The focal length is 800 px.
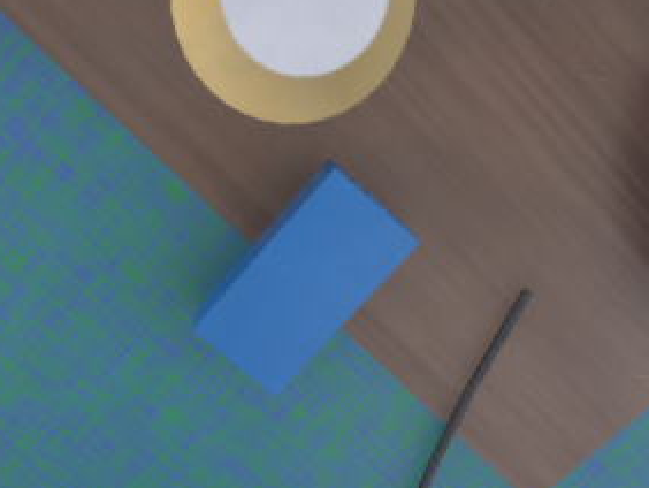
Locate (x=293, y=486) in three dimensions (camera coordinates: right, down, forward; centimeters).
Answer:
(-1.3, 10.4, 33.2)

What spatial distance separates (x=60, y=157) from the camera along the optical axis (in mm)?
290

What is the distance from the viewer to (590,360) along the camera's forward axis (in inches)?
12.83

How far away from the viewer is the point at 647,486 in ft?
1.134

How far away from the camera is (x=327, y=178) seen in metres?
0.275

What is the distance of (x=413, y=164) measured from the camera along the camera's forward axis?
0.300m

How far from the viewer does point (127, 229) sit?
0.299 metres

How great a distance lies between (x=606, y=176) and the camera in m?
0.307

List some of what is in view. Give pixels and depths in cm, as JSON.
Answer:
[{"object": "block", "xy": [302, 277], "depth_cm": 28.3}]

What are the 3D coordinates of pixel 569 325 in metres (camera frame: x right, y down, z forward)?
(0.096, 0.033, 0.321)

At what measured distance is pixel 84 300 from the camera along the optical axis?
304 mm
